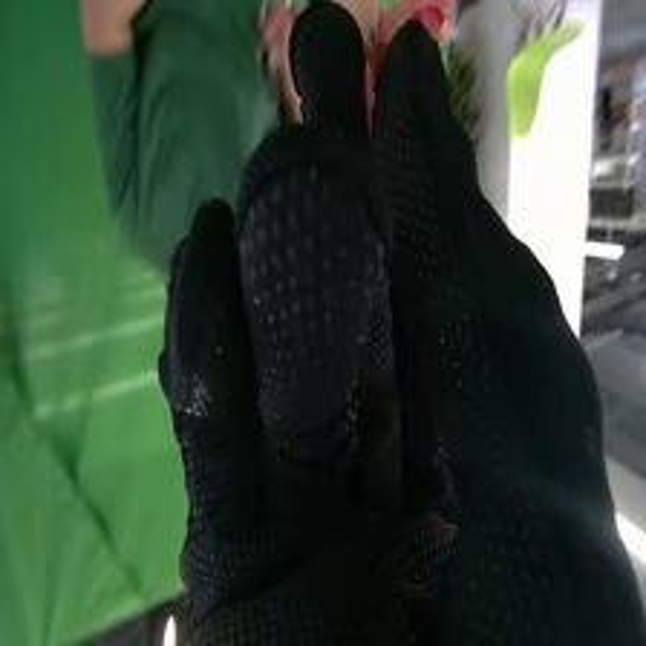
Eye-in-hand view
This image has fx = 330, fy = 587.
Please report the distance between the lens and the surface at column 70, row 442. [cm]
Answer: Approx. 113.5 centimetres.
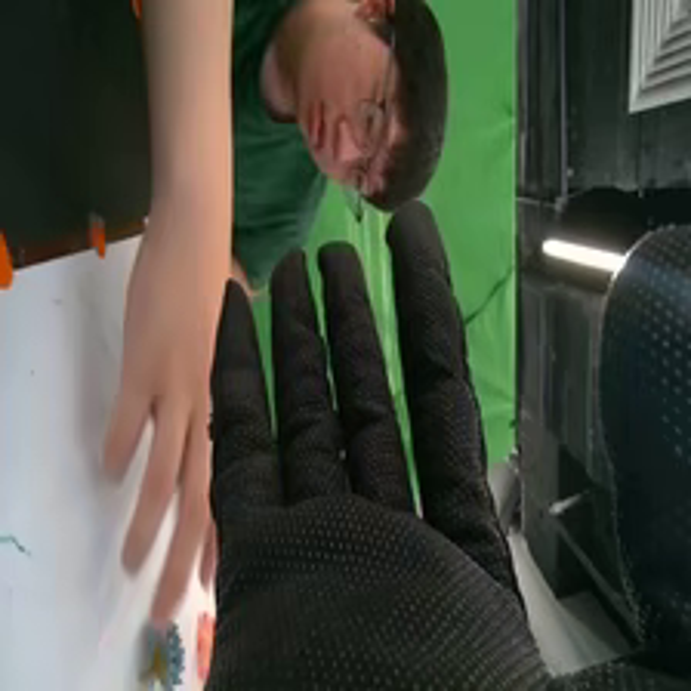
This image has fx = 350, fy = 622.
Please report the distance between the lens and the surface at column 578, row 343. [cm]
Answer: Approx. 263.5 centimetres.
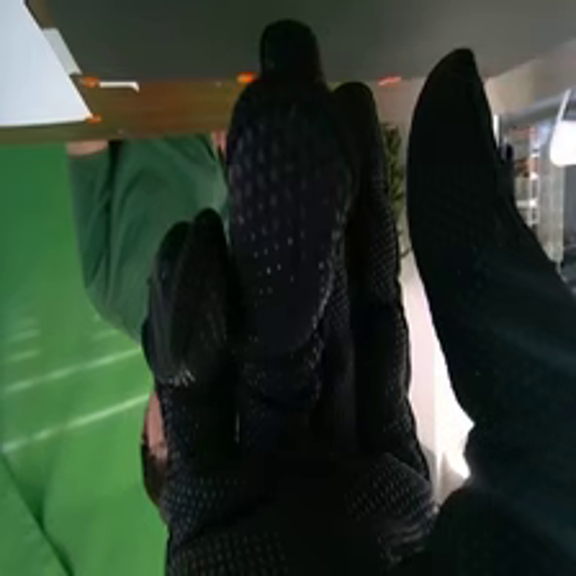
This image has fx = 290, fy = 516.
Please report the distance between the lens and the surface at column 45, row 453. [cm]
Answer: Approx. 106.5 centimetres.
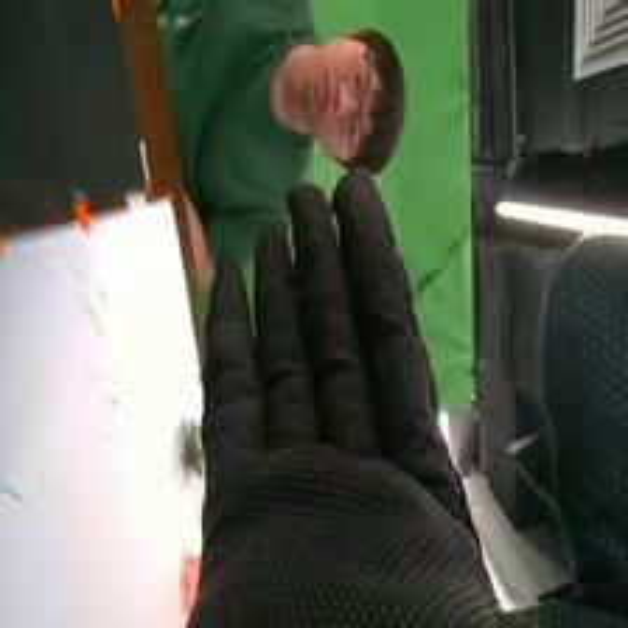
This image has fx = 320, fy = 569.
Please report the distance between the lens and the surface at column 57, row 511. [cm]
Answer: Approx. 19.4 centimetres.
